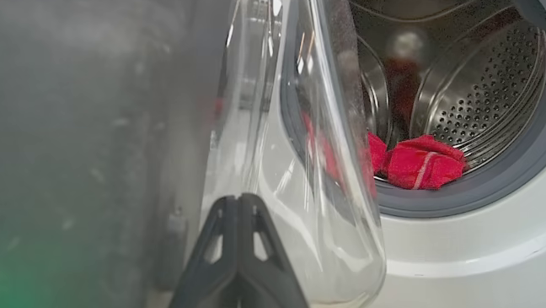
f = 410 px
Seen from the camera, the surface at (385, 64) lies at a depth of 75.4 cm.
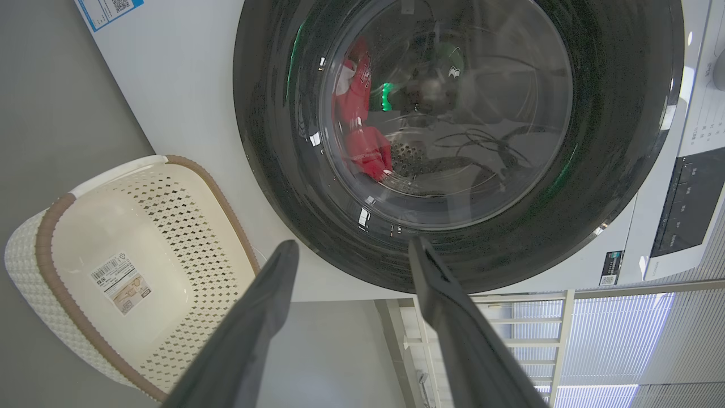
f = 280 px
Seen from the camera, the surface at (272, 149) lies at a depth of 34.7 cm.
